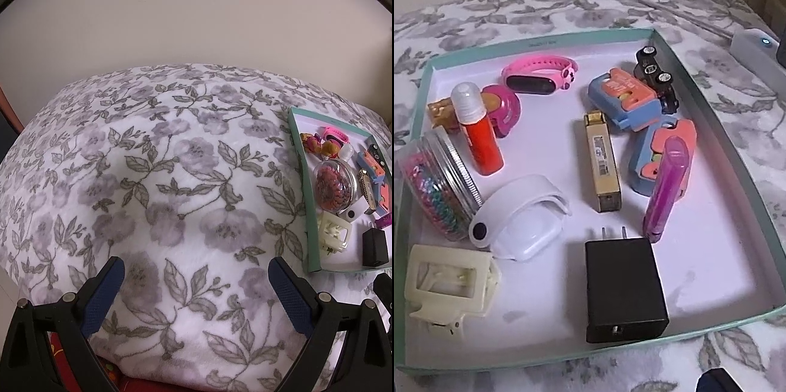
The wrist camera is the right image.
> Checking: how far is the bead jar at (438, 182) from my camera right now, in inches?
7.4
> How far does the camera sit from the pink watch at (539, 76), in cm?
30.9
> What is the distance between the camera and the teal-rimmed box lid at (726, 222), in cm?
24.2
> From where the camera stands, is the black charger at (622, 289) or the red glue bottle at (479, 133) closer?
black charger
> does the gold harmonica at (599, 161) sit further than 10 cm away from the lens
Yes
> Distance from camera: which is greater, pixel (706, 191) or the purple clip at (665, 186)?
pixel (706, 191)
